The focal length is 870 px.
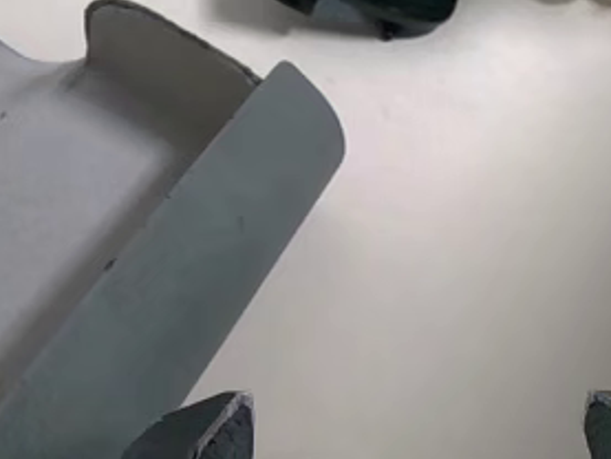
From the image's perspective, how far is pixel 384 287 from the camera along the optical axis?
0.174 m

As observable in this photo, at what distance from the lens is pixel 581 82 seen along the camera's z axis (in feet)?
0.756

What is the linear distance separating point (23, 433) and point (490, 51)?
16.6 cm

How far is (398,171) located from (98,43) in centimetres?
6.9

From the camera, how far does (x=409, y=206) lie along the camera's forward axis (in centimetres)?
19.0

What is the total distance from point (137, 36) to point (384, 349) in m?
0.078

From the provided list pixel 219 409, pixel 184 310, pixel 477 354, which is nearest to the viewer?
pixel 219 409

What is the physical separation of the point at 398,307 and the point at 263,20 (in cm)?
8.7

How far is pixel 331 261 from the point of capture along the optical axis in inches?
6.92

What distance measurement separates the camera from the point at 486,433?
0.156 meters

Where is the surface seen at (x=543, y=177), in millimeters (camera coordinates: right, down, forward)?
(56, -12, 205)

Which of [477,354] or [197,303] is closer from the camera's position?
[197,303]

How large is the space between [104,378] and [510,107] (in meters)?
0.139

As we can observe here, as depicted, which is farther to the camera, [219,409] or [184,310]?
[184,310]

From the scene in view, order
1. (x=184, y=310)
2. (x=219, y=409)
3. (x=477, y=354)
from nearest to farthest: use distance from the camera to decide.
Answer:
(x=219, y=409) < (x=184, y=310) < (x=477, y=354)

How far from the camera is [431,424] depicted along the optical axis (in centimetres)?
15.6

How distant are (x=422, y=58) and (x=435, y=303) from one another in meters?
0.076

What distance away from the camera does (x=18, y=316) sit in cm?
15.5

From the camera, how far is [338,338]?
0.164 m

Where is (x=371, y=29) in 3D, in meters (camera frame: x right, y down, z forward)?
(0.017, -0.050, 0.228)

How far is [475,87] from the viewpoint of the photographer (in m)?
0.221

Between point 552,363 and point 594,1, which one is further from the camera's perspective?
point 594,1

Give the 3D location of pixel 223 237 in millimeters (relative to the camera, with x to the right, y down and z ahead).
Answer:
(-13, 1, 137)
